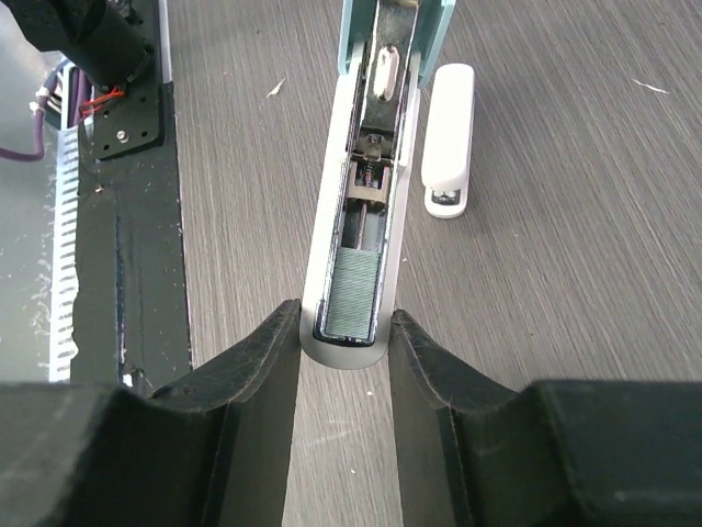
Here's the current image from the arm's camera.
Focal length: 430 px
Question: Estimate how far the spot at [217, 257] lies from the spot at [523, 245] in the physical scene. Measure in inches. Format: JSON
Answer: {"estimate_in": 9.0}

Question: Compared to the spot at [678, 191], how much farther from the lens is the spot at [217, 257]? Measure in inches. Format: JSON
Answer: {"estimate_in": 2.5}

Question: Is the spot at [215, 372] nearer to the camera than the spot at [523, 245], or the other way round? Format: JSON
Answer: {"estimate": "spot at [215, 372]"}

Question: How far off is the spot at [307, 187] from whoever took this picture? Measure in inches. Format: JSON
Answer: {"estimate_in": 13.5}

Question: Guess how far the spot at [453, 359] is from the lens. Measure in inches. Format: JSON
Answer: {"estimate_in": 3.8}

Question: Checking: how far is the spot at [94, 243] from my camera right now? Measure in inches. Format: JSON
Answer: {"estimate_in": 14.6}

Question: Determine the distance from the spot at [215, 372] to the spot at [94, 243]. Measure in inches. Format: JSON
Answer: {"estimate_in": 13.7}

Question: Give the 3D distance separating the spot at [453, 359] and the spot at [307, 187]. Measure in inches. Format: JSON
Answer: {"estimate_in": 10.5}

